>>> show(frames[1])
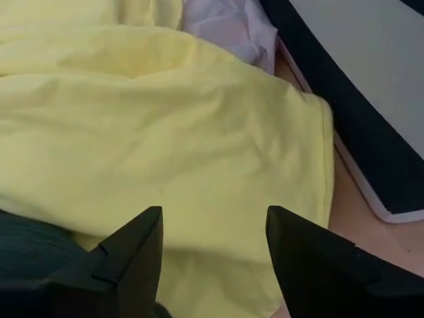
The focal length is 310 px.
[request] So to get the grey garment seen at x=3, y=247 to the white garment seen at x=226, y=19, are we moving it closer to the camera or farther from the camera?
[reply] farther
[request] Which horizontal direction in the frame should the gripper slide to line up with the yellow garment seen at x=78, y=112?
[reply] left
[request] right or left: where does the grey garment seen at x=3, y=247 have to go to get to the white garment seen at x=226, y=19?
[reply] right
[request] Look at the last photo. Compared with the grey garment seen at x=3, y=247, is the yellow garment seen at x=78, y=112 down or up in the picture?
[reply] up
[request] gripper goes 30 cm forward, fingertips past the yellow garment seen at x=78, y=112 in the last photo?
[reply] yes
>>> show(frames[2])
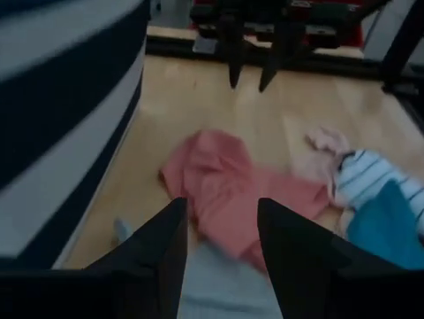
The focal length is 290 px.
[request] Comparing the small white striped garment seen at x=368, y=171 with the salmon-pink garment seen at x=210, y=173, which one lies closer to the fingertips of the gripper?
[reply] the salmon-pink garment
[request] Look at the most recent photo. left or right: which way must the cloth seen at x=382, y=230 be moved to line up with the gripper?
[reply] left
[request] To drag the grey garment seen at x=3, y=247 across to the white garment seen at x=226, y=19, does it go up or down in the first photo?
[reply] up
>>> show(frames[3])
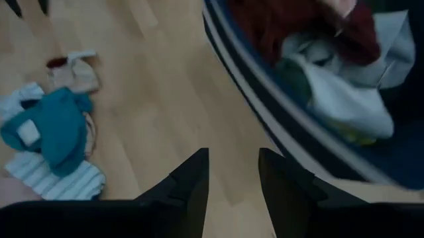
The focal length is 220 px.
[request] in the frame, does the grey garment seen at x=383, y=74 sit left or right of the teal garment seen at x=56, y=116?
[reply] right
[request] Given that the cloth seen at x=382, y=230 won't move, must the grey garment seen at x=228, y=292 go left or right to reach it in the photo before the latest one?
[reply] right
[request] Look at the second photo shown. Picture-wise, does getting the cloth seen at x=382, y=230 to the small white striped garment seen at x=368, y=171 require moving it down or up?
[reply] up
